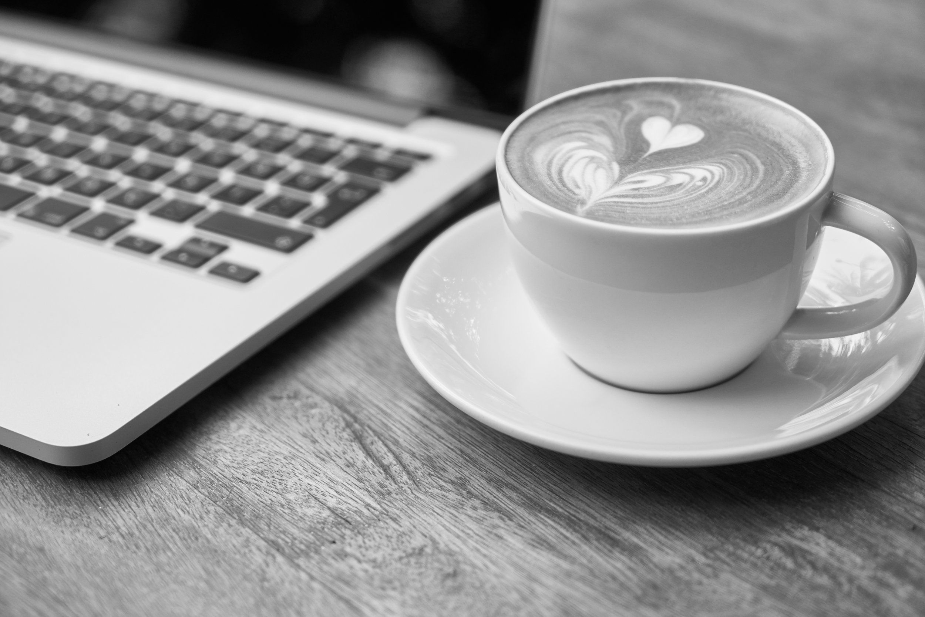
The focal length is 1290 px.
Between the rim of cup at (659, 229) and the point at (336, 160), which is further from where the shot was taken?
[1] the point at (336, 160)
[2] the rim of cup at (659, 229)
[1] the point at (336, 160)
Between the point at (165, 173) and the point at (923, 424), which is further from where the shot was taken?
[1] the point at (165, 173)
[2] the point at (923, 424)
[1] the point at (165, 173)
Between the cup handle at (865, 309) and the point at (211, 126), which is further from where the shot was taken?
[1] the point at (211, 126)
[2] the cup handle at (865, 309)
[1] the point at (211, 126)
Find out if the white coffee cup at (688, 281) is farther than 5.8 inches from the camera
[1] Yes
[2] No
[1] Yes
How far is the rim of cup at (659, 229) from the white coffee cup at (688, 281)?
0.7 inches
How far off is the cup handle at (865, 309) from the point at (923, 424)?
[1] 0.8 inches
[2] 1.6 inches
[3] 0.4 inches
[2] 1.6 inches
